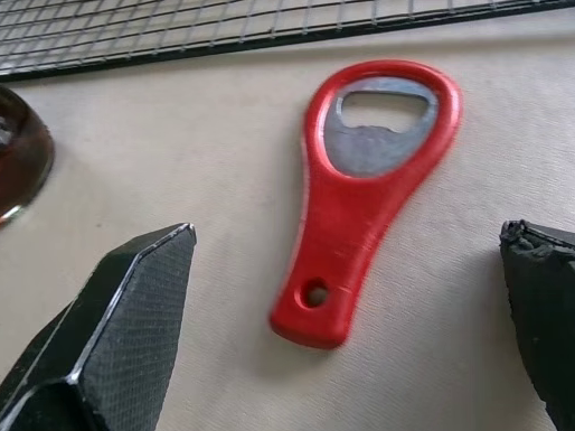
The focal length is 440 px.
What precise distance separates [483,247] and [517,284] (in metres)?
0.02

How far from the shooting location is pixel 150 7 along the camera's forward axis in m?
0.20

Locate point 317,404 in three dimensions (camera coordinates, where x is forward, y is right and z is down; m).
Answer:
(0.098, 0.007, 0.041)

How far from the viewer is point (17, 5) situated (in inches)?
9.25

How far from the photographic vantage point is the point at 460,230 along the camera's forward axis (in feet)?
0.35

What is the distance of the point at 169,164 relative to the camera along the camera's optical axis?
14.8 cm

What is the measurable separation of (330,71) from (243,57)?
0.04 metres

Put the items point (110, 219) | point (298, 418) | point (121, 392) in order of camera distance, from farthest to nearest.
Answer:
point (110, 219) > point (298, 418) > point (121, 392)

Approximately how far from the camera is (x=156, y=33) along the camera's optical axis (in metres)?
0.18

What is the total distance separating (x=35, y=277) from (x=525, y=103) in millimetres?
158

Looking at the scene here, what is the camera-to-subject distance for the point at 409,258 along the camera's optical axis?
0.351ft

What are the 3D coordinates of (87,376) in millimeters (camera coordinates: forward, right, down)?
(58, -26, 21)

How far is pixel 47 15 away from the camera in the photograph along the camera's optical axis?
8.65 inches

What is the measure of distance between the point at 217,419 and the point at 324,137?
7.9 cm

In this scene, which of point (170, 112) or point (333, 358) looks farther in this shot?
point (170, 112)

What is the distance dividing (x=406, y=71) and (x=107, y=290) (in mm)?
104

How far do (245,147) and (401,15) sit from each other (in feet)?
0.23

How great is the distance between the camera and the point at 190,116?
15.6cm

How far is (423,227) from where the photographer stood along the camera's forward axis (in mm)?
109

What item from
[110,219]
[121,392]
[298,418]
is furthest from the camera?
[110,219]

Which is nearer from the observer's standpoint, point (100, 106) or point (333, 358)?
point (333, 358)

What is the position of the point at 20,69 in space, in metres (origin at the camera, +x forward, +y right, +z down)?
(0.196, -0.120, -0.066)

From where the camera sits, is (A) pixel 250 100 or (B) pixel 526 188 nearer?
(B) pixel 526 188
